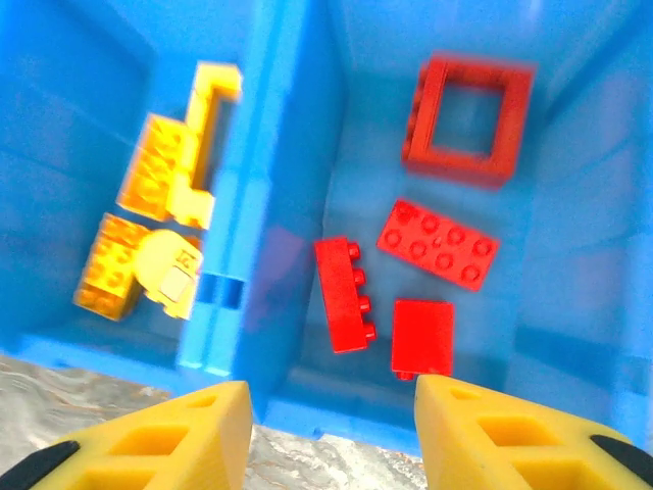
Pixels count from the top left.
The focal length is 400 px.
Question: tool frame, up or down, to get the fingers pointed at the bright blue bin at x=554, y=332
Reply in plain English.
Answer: In the gripper frame, pointing straight at the bright blue bin at x=554, y=332 requires the gripper to move down.

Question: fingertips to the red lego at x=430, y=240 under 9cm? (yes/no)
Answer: no

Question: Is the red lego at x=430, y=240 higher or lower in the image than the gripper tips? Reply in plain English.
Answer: In the image, the red lego at x=430, y=240 appears higher than the gripper tips.

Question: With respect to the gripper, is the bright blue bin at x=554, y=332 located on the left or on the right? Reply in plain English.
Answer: The lateral correction needed for the bright blue bin at x=554, y=332 is to the right.

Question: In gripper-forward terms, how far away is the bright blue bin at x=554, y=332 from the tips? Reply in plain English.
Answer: The along-axis distance from the fingertips to the bright blue bin at x=554, y=332 works out to 7.8cm.

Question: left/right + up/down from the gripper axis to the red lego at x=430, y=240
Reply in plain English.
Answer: Aligning the claw with the red lego at x=430, y=240 in the gripper's own frame takes 5.8cm right and 2.4cm down.

